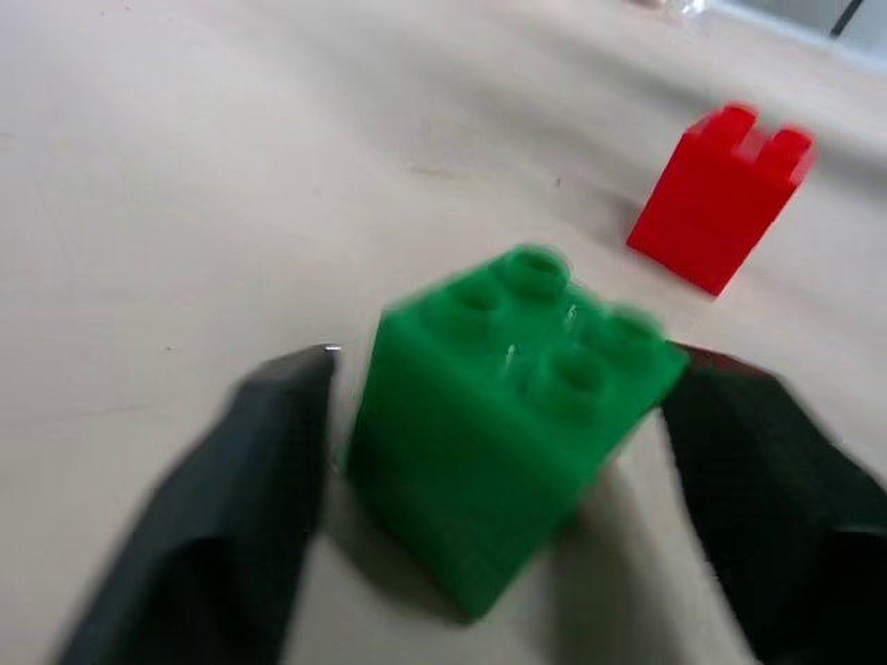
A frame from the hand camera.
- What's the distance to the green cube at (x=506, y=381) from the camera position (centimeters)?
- Maybe 7 centimeters.
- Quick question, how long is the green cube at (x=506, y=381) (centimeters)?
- 5 centimeters, roughly.
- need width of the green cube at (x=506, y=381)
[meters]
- It measures about 0.03 meters.
